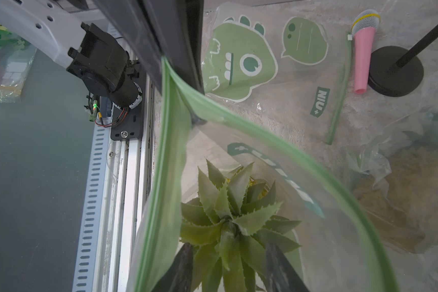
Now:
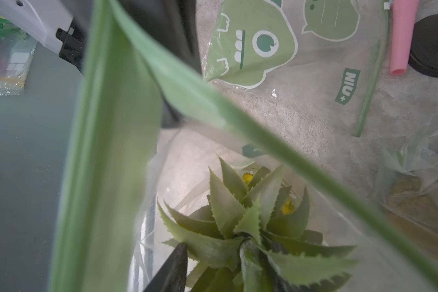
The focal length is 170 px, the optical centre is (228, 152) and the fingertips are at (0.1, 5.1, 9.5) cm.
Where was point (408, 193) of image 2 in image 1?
[365, 189]
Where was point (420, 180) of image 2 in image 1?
[373, 178]
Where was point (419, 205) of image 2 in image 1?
[373, 199]
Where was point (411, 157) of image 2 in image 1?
[366, 160]
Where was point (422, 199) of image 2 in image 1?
[376, 193]
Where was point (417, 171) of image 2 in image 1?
[371, 171]
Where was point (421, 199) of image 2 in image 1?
[375, 194]
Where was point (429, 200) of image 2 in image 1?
[380, 194]
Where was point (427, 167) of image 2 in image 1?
[378, 168]
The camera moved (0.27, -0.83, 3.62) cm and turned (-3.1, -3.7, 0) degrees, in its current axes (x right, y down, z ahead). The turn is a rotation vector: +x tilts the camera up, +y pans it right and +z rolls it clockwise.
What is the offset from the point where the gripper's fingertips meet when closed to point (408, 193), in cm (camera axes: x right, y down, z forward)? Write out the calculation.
Same point in image 1: (365, 189)
Lens distortion: small
With the camera's turn undone = (365, 189) rotated by (3.1, 3.7, 0) degrees = (383, 181)
Parallax in x = 383 - 408 = -25 px
Pixels from centre = 383 - 228 = 155 px
Depth = (focal length * move right - pixels from centre * move ahead) / parallax = (170 * 0.27 - 155 * 3.62) / (-25) = (45.9 - 561.1) / (-25) = -515.2 / (-25) = 20.6 cm
Right of the camera: about 21.9 cm
Down from the camera: about 4.5 cm
Offset = (right, down, depth) - fingertips = (21.9, 4.5, 20.6) - (0.1, 5.1, 9.5) = (21.8, -0.6, 11.1) cm
Is that point where the fingertips would close? no
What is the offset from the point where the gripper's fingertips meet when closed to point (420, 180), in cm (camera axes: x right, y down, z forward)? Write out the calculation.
Same point in image 1: (373, 178)
Lens distortion: small
With the camera's turn undone = (373, 178) rotated by (3.1, 3.7, 0) degrees = (392, 170)
Parallax in x = 392 - 420 = -28 px
Pixels from centre = 392 - 228 = 164 px
Depth = (focal length * move right - pixels from centre * move ahead) / parallax = (170 * 0.27 - 164 * 3.62) / (-28) = (45.9 - 593.68) / (-28) = -547.78 / (-28) = 19.6 cm
Right of the camera: about 22.2 cm
Down from the camera: about 2.9 cm
Offset = (right, down, depth) - fingertips = (22.2, 2.9, 19.6) - (0.1, 5.1, 9.5) = (22.1, -2.2, 10.1) cm
Is that point where the fingertips would close? no
